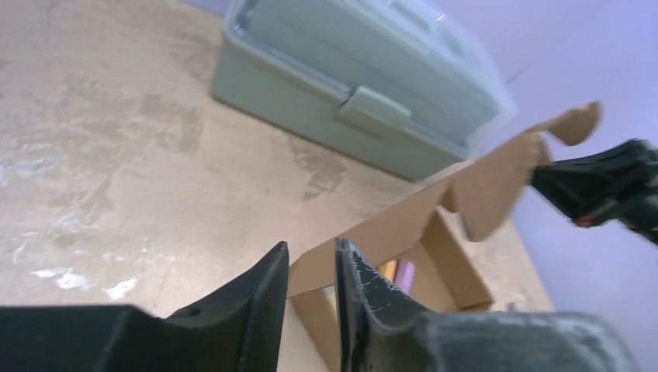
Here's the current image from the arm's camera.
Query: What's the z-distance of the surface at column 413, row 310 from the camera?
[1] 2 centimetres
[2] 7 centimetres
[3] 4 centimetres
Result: [2]
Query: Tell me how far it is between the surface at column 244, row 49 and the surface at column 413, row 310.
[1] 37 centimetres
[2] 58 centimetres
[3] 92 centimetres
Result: [1]
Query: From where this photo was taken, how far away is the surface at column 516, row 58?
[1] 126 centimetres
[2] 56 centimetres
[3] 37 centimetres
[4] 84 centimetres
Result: [4]
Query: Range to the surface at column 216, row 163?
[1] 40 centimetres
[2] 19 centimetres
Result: [1]
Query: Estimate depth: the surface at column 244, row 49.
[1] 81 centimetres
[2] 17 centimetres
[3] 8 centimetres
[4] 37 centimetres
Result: [4]
